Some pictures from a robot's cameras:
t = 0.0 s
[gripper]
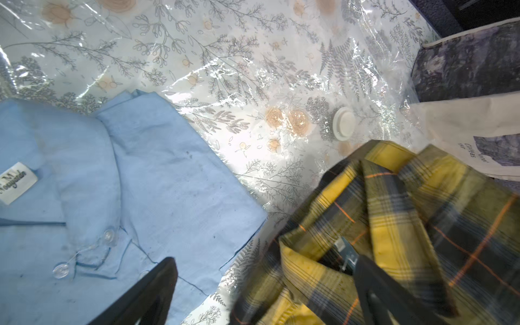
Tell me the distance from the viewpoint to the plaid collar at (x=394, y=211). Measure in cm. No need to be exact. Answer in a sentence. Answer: From the lens, the plaid collar at (x=394, y=211) is about 18 centimeters away.
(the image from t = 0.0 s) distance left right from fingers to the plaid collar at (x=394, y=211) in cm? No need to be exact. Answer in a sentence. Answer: The TCP must translate sideways to align with the plaid collar at (x=394, y=211), by 13 centimeters right.
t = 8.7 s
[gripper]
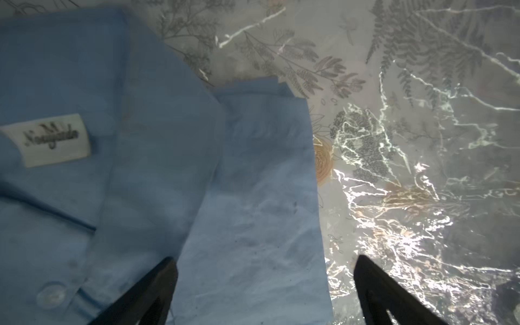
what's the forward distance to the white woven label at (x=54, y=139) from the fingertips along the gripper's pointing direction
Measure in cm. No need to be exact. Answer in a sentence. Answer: The along-axis distance from the fingertips to the white woven label at (x=54, y=139) works out to 3 centimeters.
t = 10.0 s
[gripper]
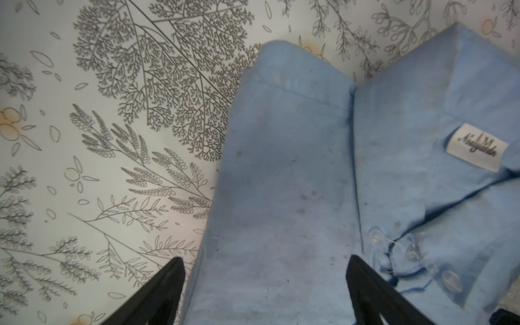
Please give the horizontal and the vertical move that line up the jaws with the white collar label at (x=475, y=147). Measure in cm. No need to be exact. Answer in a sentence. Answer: The lateral and vertical move bringing the gripper in line with the white collar label at (x=475, y=147) is 13 centimeters right and 4 centimeters up.
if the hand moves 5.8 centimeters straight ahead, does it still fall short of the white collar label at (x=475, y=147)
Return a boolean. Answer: False
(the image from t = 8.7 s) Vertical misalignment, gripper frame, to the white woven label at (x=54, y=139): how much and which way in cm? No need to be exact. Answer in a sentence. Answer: Relative to where the jaws point in the wrist view, the white woven label at (x=54, y=139) is 5 centimeters up.
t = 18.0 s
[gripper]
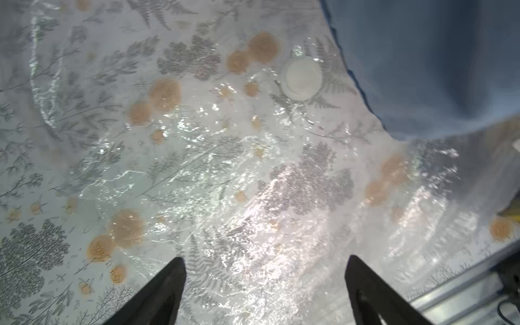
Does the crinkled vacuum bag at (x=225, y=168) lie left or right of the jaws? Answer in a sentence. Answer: In this image, the crinkled vacuum bag at (x=225, y=168) sits on the gripper's left.
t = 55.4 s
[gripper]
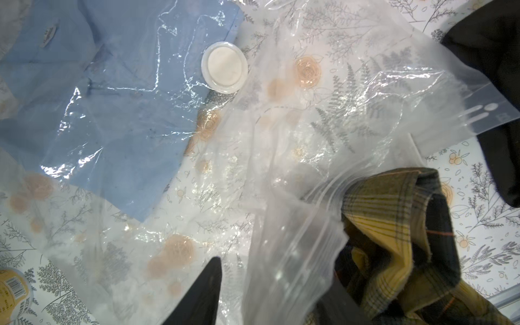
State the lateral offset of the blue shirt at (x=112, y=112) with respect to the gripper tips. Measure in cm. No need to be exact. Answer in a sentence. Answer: I need to move sideways to line up with the blue shirt at (x=112, y=112), and the move is 21 centimeters left.
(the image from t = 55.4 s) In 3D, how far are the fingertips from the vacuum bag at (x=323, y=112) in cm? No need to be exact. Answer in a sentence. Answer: The gap between the jaw tips and the vacuum bag at (x=323, y=112) is about 20 centimeters.
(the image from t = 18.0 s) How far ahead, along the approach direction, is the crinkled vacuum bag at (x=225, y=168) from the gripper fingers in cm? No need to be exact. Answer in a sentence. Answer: The forward offset of the crinkled vacuum bag at (x=225, y=168) from the gripper's fingertips along the gripper's pointing direction is 15 centimeters.
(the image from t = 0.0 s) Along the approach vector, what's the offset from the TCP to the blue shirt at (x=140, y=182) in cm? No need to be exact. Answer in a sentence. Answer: The fingertips would come level with the blue shirt at (x=140, y=182) after a forward move of 12 centimeters.
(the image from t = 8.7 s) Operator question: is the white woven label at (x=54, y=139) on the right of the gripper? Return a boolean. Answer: False
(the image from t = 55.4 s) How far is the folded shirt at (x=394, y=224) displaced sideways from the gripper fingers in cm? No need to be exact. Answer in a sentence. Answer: The left/right gap between the gripper fingers and the folded shirt at (x=394, y=224) measures 9 centimeters right.
